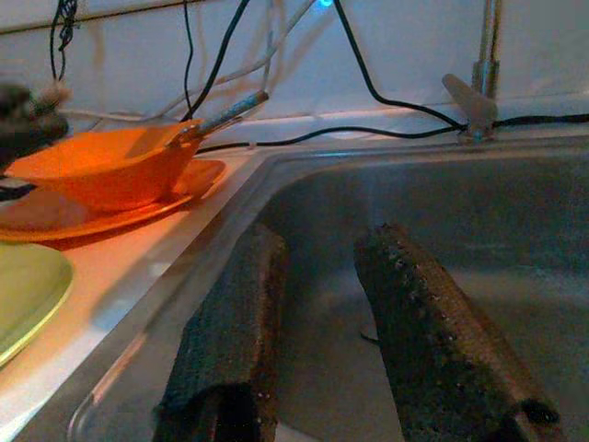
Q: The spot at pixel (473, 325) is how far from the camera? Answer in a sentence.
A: From the viewpoint of this photo, the spot at pixel (473, 325) is 6.2cm away.
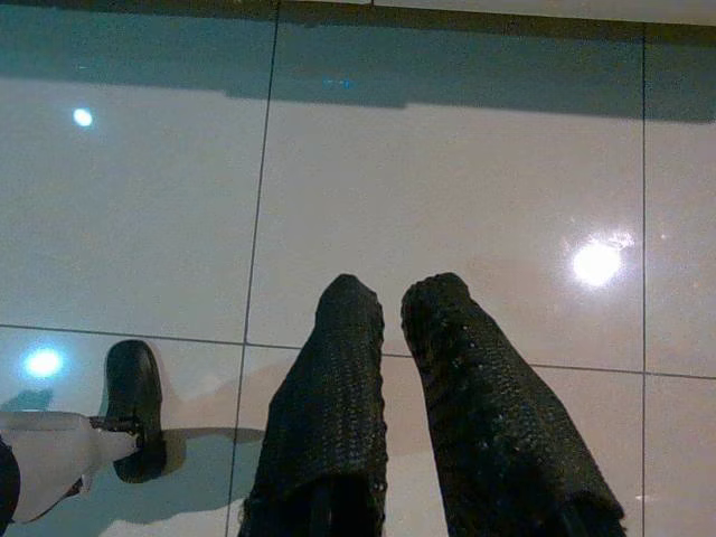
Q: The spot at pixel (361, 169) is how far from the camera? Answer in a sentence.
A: From the viewpoint of this photo, the spot at pixel (361, 169) is 63.3cm away.
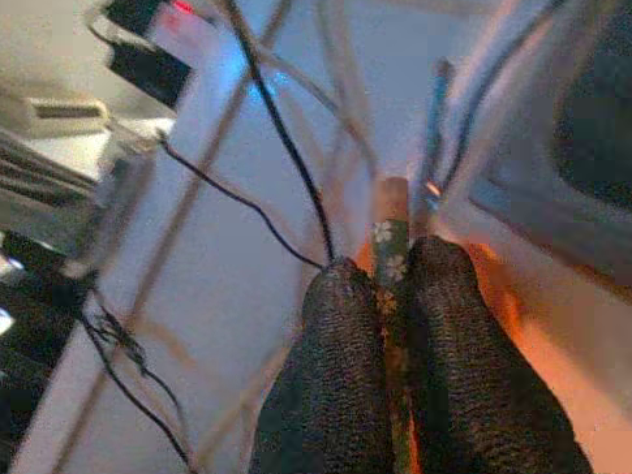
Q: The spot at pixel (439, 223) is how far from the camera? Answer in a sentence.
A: From the viewpoint of this photo, the spot at pixel (439, 223) is 40.6cm away.
